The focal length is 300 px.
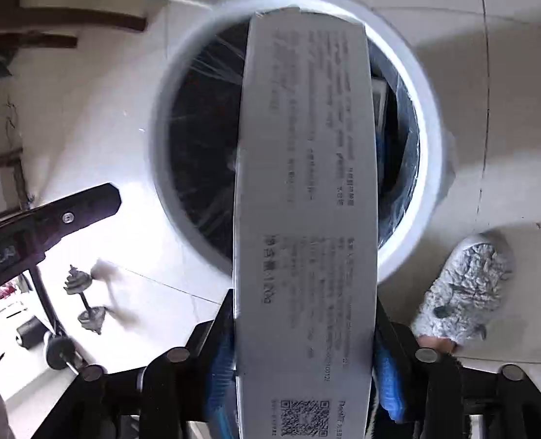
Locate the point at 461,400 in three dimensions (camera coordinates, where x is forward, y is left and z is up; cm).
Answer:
(5.3, -4.5, -4.5)

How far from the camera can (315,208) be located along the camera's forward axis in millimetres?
99

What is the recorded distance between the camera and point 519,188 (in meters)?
0.327

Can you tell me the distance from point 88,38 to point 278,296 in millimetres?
980

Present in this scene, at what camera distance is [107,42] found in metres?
0.625

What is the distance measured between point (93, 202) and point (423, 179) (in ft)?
0.610

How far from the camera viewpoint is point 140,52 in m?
0.579

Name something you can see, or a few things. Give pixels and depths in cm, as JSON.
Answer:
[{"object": "long white toothpaste box", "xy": [306, 192], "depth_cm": 9.9}, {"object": "grey slipper", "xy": [469, 285], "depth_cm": 34.7}]

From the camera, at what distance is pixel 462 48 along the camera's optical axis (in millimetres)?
307

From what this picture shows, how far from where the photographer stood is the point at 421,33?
1.077ft

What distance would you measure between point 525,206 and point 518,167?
61 mm

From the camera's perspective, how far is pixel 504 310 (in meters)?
0.384

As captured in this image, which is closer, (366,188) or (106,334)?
(366,188)

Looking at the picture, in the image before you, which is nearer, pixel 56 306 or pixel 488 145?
pixel 488 145

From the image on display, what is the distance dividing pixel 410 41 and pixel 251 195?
39.9cm

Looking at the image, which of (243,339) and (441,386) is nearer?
(441,386)

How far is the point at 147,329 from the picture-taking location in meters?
0.936

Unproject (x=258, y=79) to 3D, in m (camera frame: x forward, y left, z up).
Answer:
(0.103, 0.005, 0.052)
